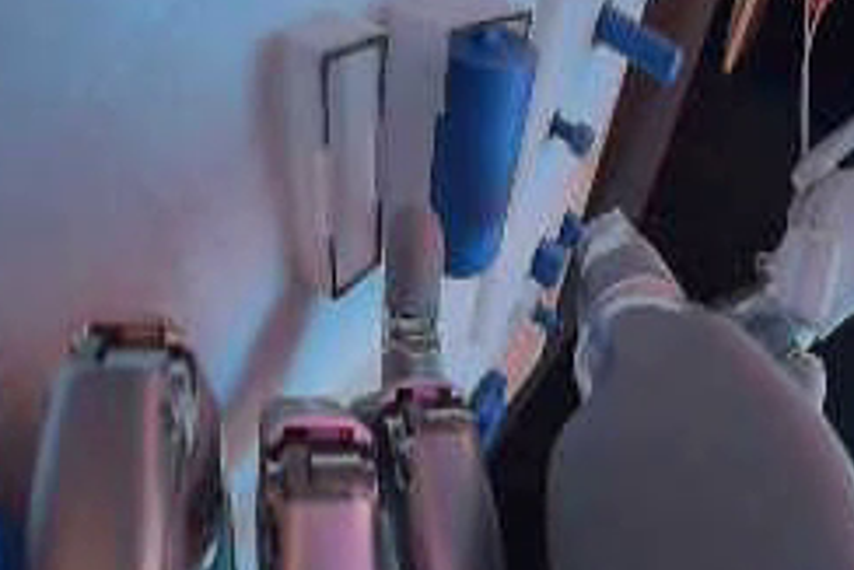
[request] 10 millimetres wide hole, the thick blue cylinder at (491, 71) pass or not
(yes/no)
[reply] no
